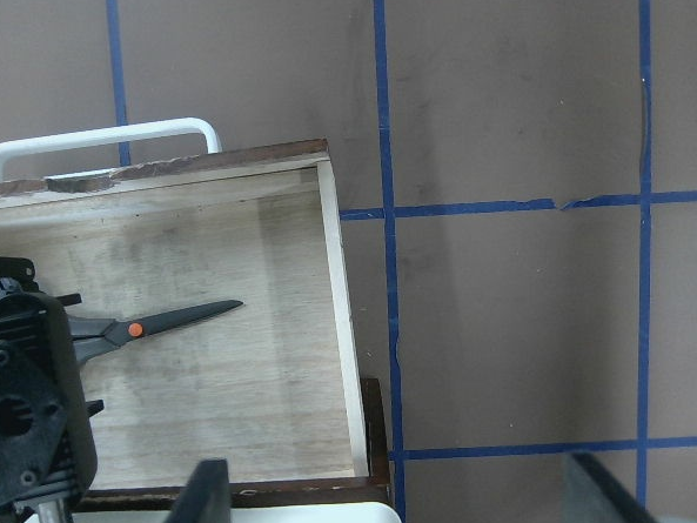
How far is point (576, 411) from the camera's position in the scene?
52.6 centimetres

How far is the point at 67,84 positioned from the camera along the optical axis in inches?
19.97

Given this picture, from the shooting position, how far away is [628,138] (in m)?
0.496

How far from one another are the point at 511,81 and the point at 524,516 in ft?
1.386

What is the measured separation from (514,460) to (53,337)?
1.483ft

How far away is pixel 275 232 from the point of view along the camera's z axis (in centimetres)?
40.5

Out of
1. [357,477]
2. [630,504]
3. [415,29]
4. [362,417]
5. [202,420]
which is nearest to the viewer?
[630,504]

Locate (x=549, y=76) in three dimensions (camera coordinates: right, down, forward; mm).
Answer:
(183, -168, 493)

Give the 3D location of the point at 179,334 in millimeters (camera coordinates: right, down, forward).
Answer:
(-126, 54, 406)

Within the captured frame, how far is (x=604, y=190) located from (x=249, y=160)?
341mm

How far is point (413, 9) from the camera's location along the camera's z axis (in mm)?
490

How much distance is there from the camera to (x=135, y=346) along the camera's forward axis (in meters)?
0.407

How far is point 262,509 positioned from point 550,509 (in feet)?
1.148

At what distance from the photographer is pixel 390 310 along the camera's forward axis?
1.709 ft

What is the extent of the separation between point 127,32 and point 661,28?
48.5 cm

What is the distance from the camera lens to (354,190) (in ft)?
1.672

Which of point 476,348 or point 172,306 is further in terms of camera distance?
point 476,348

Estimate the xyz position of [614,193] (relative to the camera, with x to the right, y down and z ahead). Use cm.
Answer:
(24.7, -6.4, 50.2)

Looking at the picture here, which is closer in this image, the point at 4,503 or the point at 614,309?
the point at 4,503

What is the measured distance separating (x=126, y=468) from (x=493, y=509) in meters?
0.350

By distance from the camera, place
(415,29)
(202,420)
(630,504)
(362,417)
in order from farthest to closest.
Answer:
(415,29) → (202,420) → (362,417) → (630,504)

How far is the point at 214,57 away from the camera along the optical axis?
50.0 cm
